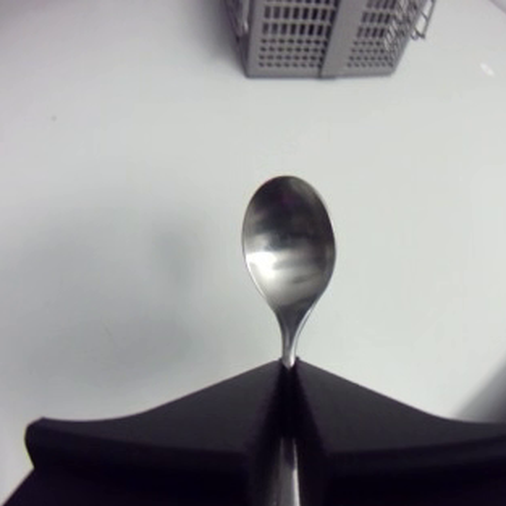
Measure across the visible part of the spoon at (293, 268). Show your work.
Physical size ≈ 2.4 cm
Edge pixels: (254, 282), (335, 255)
Size in the image = √((335 - 254)² + (282 - 255)²) = 85 px
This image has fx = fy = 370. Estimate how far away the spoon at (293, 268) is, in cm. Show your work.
Distance from the camera = focal length · physical size / size in the image = 370 · 2.4 / 85 = 10.4 cm
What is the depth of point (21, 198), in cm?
21.5
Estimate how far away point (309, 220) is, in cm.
10.4
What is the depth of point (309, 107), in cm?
27.8
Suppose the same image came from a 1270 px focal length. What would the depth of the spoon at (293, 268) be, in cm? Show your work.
Distance from the camera = focal length · physical size / size in the image = 1270 · 2.4 / 85 = 35.9 cm
